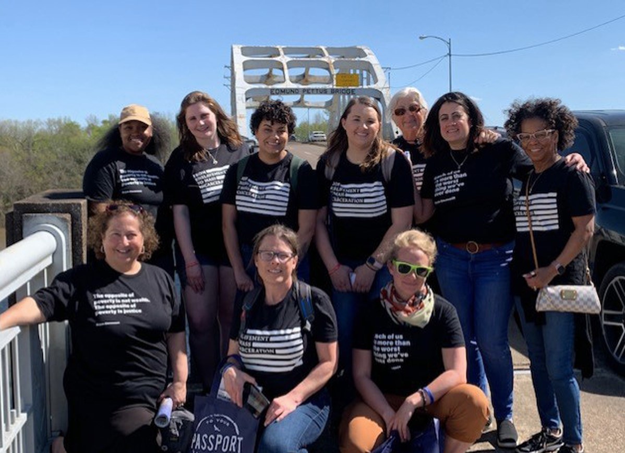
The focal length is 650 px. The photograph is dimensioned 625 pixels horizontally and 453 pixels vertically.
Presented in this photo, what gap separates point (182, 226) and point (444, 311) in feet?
5.46

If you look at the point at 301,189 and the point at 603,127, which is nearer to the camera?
the point at 301,189

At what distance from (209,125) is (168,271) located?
95 centimetres

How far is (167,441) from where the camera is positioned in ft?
10.0

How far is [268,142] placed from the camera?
374cm

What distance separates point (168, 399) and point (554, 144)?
241 centimetres

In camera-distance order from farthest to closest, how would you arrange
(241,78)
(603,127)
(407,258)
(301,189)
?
(241,78)
(603,127)
(301,189)
(407,258)

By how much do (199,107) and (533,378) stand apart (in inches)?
100

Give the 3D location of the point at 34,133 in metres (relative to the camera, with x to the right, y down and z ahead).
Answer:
(-17.49, -5.86, 40.88)

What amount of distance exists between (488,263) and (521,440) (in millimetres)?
1084

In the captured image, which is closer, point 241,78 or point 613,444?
point 613,444

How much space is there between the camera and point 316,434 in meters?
3.12

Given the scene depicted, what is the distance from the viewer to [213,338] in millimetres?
4094

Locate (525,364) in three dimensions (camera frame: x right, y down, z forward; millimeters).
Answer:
(1650, 1068, 5027)

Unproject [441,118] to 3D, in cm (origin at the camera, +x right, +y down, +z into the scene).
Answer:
(74, -62, 374)

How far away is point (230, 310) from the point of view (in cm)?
410

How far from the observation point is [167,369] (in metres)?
3.44

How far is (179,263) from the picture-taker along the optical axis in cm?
411

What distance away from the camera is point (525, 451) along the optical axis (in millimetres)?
3596

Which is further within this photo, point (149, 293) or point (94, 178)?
point (94, 178)

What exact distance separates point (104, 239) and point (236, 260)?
2.77 feet

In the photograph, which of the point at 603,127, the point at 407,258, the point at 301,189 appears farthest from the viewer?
the point at 603,127

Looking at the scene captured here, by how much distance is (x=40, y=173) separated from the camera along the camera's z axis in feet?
108
